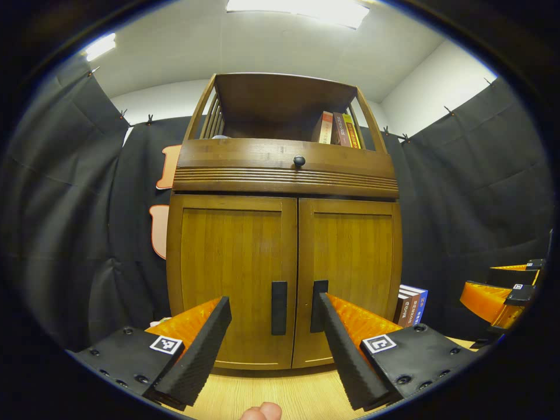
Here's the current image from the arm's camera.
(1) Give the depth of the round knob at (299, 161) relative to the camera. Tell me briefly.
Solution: The round knob at (299, 161) sits 395 millimeters from the camera.
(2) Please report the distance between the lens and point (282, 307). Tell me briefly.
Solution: Measured from the camera, point (282, 307) is 320 millimeters away.
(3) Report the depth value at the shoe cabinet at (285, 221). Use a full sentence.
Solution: The shoe cabinet at (285, 221) appears at a camera distance of 384 millimeters.
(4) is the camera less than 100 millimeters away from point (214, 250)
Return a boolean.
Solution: False
